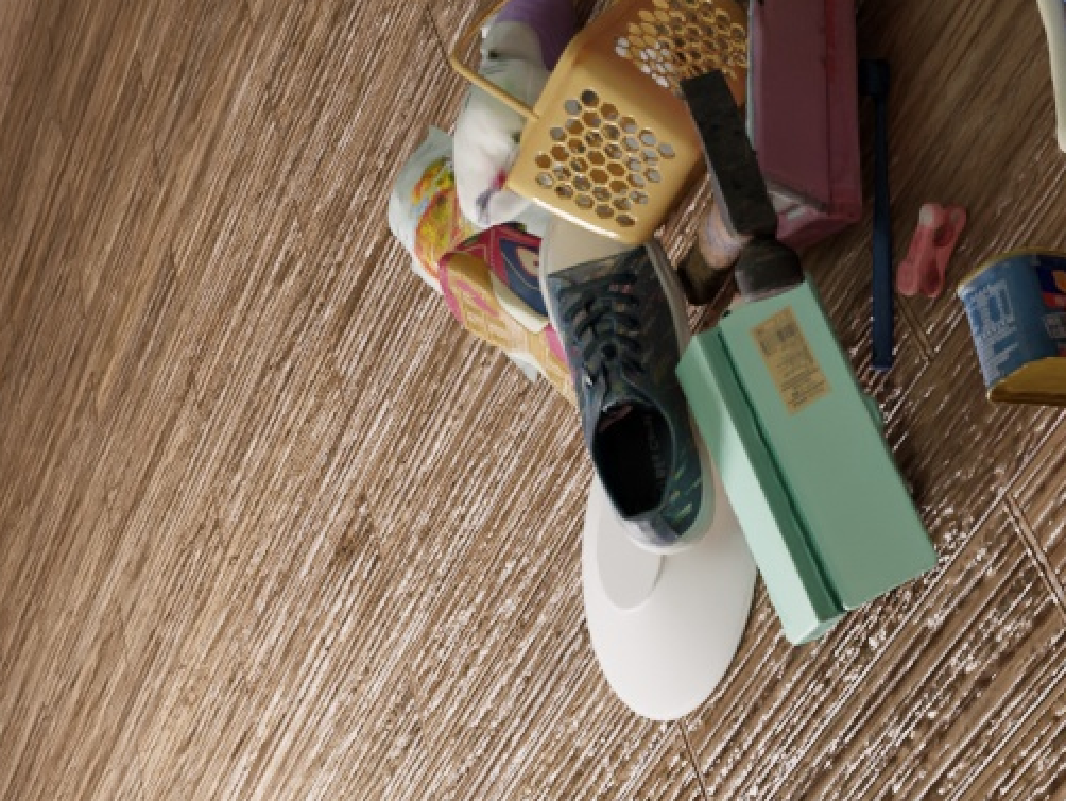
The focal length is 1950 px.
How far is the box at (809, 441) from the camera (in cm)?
112.5
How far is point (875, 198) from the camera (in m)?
1.14
